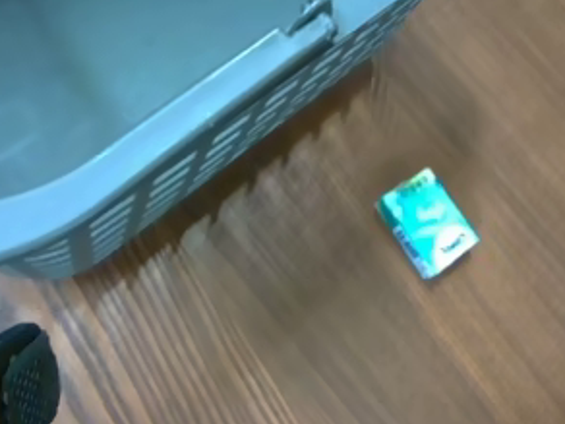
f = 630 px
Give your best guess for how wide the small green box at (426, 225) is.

5.5 cm

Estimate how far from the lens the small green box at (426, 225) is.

49.3 cm

